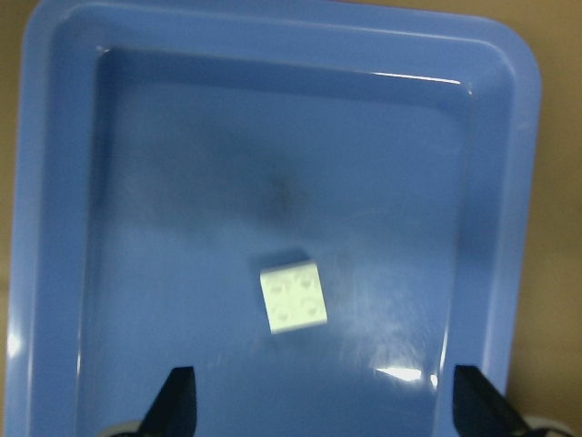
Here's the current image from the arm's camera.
| range to the block from gripper tips | 71 millimetres |
